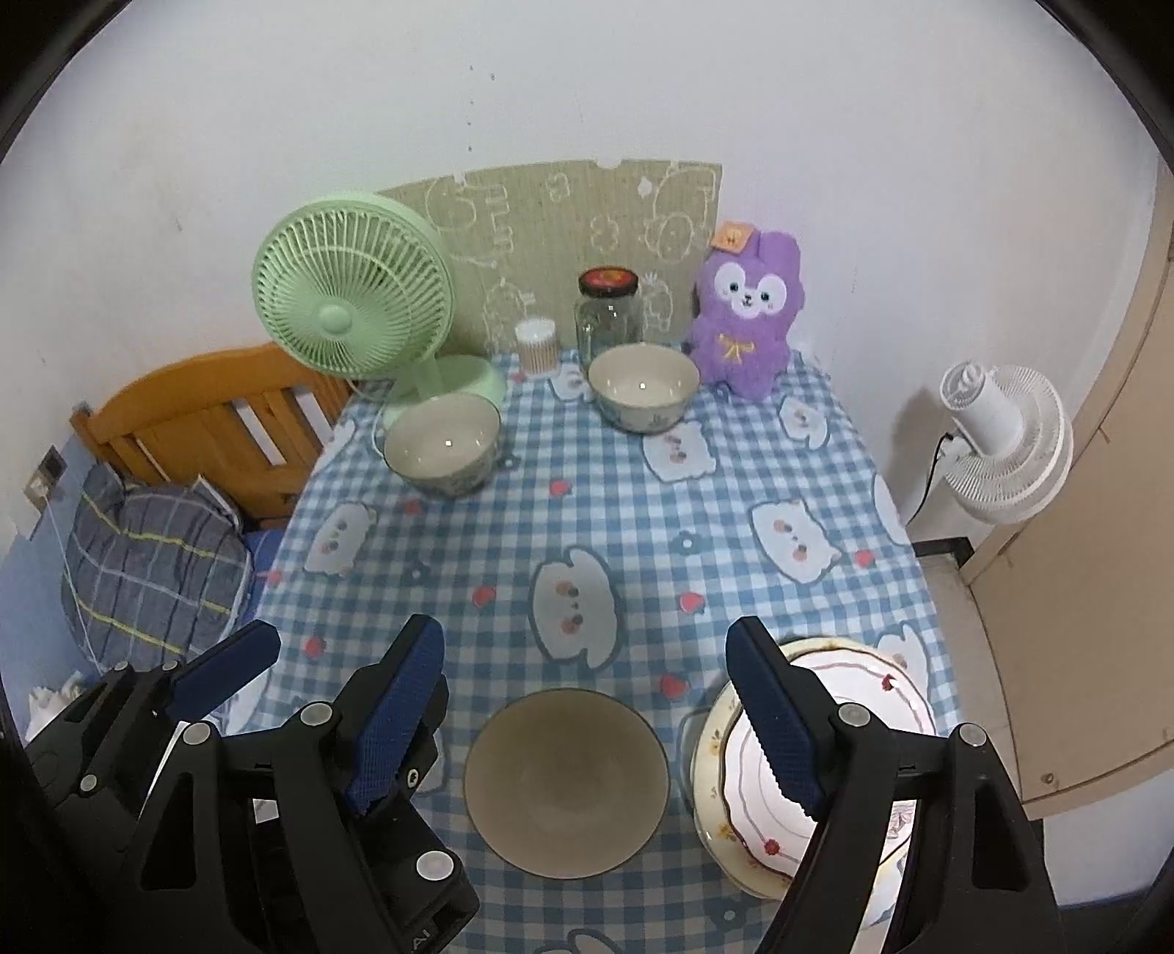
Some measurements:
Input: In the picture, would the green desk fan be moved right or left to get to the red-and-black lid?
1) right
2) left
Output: 1) right
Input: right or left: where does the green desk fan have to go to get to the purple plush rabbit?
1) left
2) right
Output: 2) right
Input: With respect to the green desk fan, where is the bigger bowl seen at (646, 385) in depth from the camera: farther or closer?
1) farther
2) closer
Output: 1) farther
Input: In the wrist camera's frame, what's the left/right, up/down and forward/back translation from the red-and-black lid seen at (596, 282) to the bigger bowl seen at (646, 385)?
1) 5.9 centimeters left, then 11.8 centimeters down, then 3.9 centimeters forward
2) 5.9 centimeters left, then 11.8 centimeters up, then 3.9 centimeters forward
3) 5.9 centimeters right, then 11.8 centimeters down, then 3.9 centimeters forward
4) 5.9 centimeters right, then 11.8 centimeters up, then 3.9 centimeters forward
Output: 3) 5.9 centimeters right, then 11.8 centimeters down, then 3.9 centimeters forward
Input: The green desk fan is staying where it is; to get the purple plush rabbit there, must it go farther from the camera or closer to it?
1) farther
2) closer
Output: 2) closer
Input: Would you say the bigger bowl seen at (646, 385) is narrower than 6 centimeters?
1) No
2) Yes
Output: 1) No
